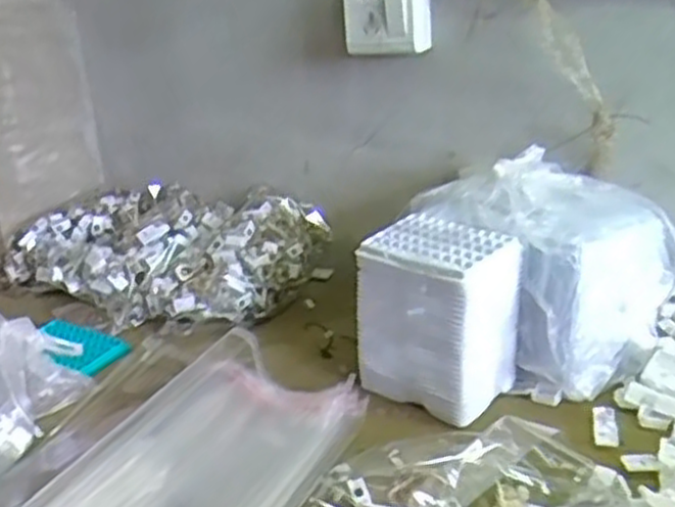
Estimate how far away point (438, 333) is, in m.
0.732
